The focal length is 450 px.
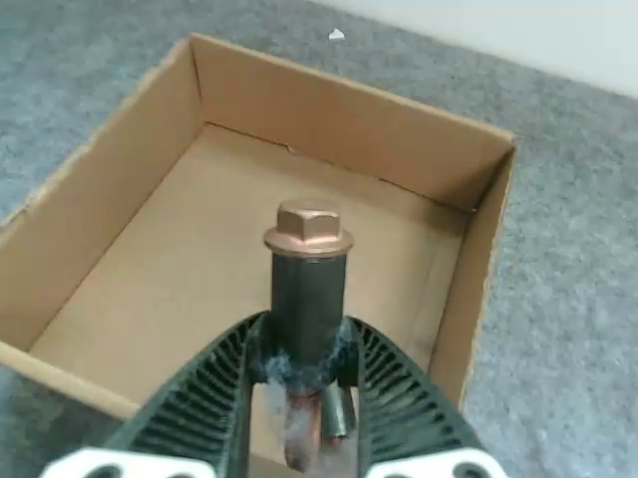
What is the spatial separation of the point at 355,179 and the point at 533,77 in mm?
155

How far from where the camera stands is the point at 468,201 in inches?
8.54

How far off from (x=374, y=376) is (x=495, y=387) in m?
0.103

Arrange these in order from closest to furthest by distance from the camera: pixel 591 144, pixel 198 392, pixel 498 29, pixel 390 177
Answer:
pixel 198 392 → pixel 390 177 → pixel 591 144 → pixel 498 29

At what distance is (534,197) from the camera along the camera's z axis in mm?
237

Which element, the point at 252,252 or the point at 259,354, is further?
the point at 252,252

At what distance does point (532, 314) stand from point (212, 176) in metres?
0.164

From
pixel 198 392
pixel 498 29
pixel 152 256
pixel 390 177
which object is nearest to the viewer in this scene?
pixel 198 392

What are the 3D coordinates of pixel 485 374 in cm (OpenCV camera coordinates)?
(6.3, 5.5, 18.2)

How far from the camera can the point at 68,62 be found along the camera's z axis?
270 mm

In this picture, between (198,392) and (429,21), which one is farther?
(429,21)

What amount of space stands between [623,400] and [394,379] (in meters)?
0.138

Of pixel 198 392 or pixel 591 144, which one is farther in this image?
pixel 591 144

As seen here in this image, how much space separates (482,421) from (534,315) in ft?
0.181

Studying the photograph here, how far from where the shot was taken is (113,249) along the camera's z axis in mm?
199

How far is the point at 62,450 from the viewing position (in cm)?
15.7

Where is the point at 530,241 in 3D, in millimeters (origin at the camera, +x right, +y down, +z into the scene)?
(98, 1, 221)

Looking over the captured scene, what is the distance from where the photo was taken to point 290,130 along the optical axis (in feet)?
0.740

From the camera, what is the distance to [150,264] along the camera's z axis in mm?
197

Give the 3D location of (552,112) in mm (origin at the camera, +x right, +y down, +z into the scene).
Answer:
(136, -78, 276)

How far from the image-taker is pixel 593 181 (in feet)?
0.807

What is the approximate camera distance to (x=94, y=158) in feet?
0.567

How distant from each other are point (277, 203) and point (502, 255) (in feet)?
0.365
